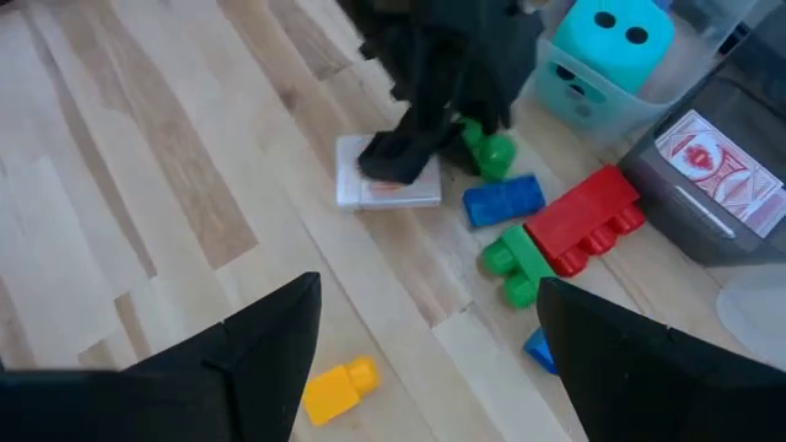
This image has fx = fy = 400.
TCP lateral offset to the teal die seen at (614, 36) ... Right 16.4 centimetres.
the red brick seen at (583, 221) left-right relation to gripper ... Right.
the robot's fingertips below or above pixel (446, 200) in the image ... Below.
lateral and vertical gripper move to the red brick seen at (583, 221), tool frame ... Right 14.5 centimetres, down 5.8 centimetres.
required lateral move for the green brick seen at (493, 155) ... Right.
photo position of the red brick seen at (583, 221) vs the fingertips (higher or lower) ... Higher.
